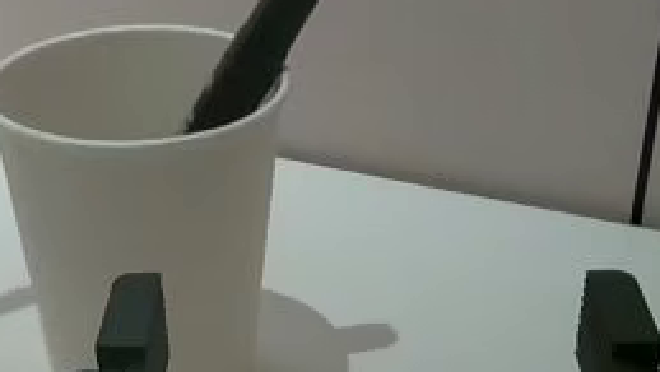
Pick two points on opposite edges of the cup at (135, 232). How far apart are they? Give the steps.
Real size ≈ 7.1 cm
Edges: (16, 218), (264, 248)
Apparent size = √((264 − 16)² + (248 − 218)²) = 250 px
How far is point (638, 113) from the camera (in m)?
0.424
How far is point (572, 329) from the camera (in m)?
0.368
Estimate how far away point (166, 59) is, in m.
0.325
